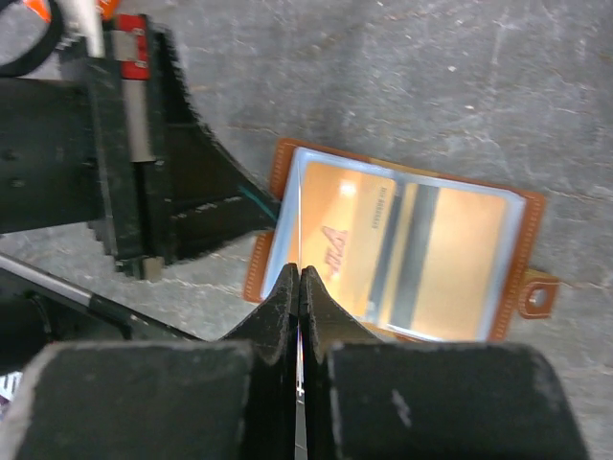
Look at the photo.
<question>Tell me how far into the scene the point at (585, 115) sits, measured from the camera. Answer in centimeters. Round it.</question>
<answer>About 20 centimetres from the camera.</answer>
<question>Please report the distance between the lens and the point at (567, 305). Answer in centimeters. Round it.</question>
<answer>About 20 centimetres from the camera.</answer>
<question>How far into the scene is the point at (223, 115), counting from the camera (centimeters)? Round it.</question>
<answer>27 centimetres, roughly.</answer>
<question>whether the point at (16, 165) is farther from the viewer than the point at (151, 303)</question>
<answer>No</answer>
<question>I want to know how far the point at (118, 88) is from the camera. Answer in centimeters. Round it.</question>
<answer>Maybe 13 centimetres.</answer>
